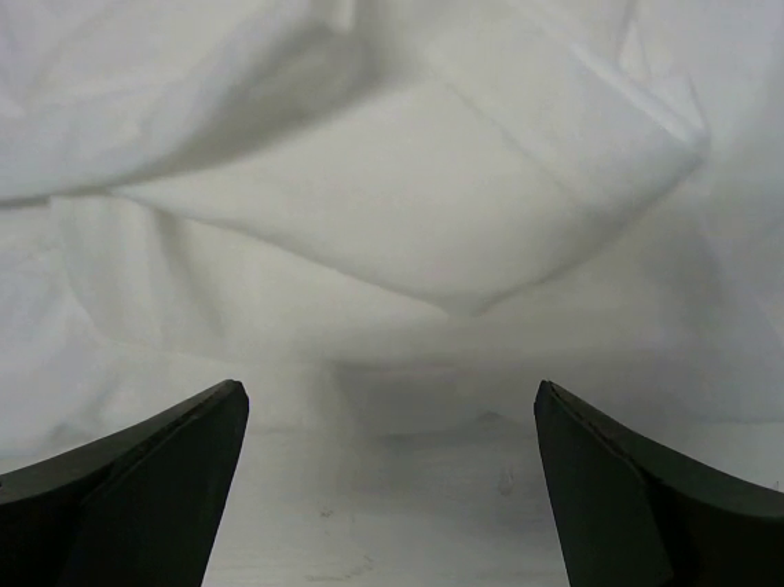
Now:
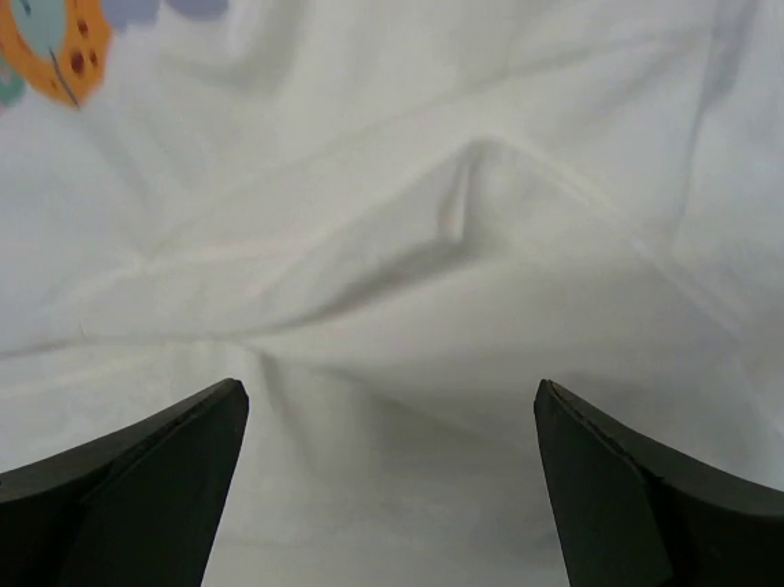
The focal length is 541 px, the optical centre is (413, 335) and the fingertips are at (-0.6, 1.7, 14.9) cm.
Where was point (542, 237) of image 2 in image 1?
[465, 52]
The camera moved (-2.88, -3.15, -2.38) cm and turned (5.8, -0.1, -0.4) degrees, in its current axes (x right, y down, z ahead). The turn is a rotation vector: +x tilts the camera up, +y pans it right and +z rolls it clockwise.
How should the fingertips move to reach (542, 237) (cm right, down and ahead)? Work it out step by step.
Same point in image 1: (465, 52)
Lens distortion: small
Corrected for the turn = (465, 52) rotated by (-5.8, 0.1, 0.4) degrees = (465, 119)
Disparity in y = 119 - 237 = -118 px
Pixels from centre = 119 - 335 = -216 px
Depth = (focal length · move down - pixels from centre · move ahead) / disparity = (541 · (-3.15) - (-216) · (-2.38)) / (-118) = (-1704.15 - 514.08) / (-118) = -2218.23 / (-118) = 18.8 cm
Right of the camera = (x - centre x) · depth / focal length = (542 - 413) · 18.8 / 541 = 4.5 cm
Down from the camera = (y - centre y) · depth / focal length = (237 - 335) · 18.8 / 541 = -3.4 cm
Offset = (right, down, depth) - fingertips = (4.5, -3.4, 18.8) - (-0.6, 1.7, 14.9) = (5.1, -5.1, 3.9) cm
Between the fingers? no
